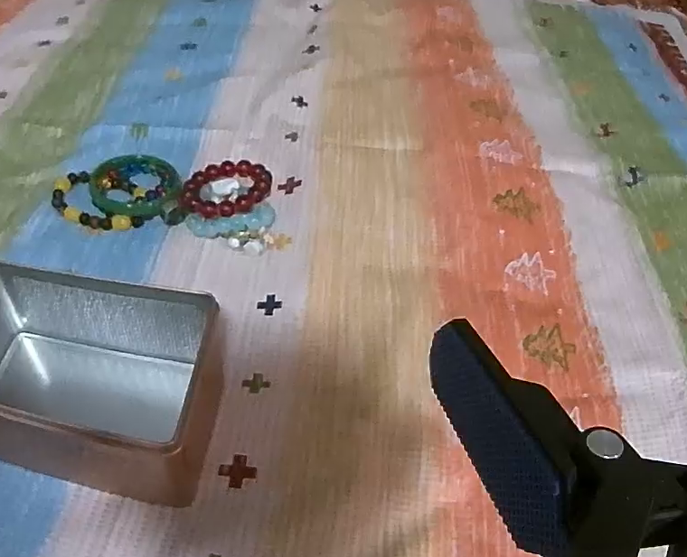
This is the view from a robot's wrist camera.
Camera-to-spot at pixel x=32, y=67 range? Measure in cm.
51.0cm
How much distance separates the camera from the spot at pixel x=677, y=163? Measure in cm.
49.7cm
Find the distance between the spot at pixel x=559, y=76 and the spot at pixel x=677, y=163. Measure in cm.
17.5cm
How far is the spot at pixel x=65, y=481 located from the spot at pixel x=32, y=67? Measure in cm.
47.4cm
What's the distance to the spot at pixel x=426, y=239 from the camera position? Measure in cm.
39.7cm
